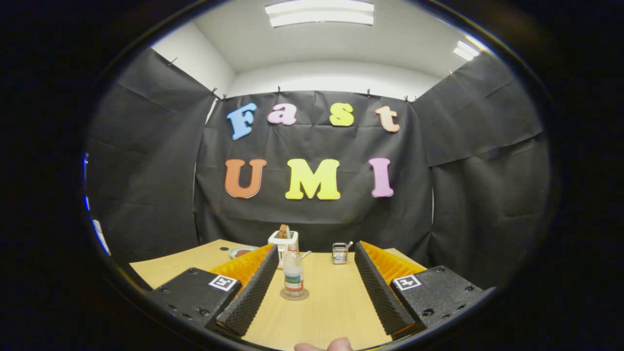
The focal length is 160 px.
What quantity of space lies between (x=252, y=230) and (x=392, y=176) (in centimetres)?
102.6

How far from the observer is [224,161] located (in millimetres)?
1091

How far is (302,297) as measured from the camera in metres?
0.377

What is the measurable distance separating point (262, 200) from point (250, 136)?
59.7 cm

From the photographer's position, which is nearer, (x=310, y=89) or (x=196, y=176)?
(x=196, y=176)

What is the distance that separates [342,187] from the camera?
1.008m

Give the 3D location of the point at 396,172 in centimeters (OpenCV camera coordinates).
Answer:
(55.9, -7.6, 102.4)

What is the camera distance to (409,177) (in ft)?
3.338

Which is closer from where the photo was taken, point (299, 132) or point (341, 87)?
point (299, 132)

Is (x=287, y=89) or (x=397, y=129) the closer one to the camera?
(x=397, y=129)

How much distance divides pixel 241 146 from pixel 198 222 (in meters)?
0.769

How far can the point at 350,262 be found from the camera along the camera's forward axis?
0.659 metres

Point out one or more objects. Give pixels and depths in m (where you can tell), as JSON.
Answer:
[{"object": "round coaster", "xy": [294, 295], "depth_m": 0.375}, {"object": "person", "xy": [341, 345]}, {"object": "white toaster", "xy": [283, 241], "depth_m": 0.619}, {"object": "bottle", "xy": [293, 275], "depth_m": 0.367}, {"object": "worktop", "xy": [332, 302]}, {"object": "small metal cup", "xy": [339, 253], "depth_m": 0.687}]

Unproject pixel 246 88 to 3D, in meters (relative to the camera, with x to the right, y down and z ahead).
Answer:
(-1.075, -1.626, 1.871)

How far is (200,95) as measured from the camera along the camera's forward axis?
3.288 ft

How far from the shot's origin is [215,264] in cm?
52.1

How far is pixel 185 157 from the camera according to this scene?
0.940 m

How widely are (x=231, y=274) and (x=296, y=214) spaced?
89.0 centimetres
